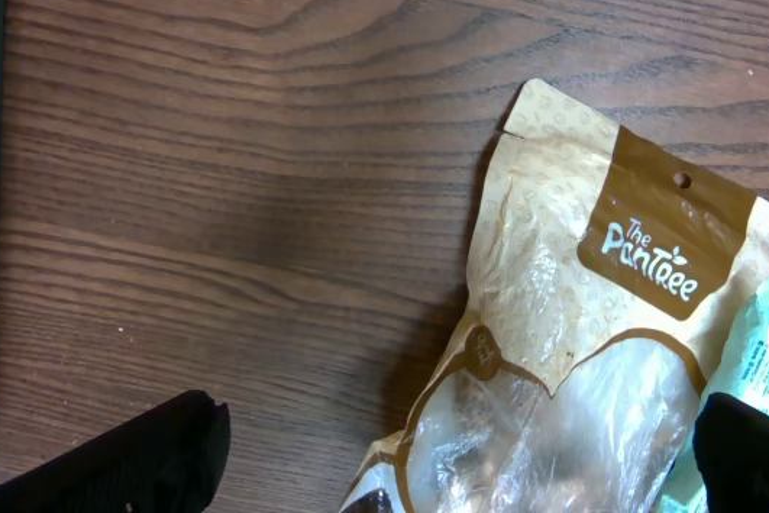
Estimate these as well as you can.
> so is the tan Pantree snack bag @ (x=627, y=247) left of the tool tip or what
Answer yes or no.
no
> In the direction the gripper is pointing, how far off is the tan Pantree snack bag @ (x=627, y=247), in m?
about 0.094m
